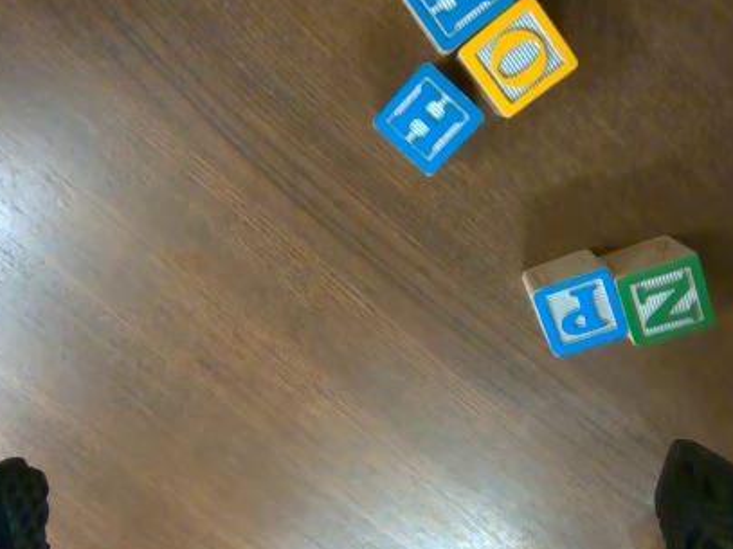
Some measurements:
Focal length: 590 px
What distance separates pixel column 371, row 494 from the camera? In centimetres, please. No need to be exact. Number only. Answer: 30
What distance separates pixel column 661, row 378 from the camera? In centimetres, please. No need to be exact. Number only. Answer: 27
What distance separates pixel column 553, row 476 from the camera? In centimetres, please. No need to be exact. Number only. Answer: 29
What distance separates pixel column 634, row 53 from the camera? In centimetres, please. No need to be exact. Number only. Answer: 23
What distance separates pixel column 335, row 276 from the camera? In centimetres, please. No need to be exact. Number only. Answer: 27
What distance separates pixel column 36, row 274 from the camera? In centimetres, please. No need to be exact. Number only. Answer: 29
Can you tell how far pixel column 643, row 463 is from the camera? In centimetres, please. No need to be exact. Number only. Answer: 28
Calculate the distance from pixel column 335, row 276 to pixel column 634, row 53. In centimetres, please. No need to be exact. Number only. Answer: 15
